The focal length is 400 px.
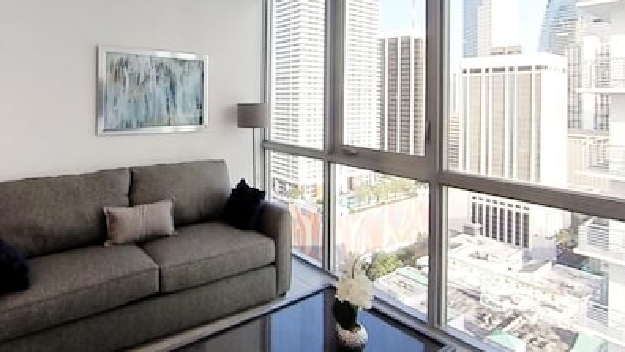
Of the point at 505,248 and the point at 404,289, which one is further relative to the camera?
the point at 404,289

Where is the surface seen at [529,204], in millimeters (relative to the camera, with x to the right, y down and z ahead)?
(1091, 128, 2349)

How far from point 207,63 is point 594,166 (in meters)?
2.72

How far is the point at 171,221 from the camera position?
278 cm

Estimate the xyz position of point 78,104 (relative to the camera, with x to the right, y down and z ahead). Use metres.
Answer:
(-1.76, -0.53, 2.69)

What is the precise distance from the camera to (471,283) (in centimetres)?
268

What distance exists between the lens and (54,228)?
234cm

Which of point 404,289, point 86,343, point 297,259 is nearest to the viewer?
point 86,343

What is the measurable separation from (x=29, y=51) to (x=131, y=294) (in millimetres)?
1811

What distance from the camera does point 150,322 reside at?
2.29 metres

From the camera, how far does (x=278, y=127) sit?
386 centimetres

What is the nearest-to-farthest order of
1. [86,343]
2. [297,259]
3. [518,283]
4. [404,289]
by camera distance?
[86,343] → [518,283] → [404,289] → [297,259]

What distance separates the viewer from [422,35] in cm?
267

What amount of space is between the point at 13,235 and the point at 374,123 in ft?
8.29

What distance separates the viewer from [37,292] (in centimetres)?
185

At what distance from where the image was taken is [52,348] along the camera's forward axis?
1.92 metres

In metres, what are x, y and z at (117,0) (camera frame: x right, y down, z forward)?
(-1.52, -1.37, 2.77)

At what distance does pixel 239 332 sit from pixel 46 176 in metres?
1.85

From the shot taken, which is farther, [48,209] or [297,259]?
[297,259]

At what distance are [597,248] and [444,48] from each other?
128 centimetres

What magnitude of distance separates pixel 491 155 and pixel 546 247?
1.73ft

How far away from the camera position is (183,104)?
10.8 feet

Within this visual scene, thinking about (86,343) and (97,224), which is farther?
(97,224)
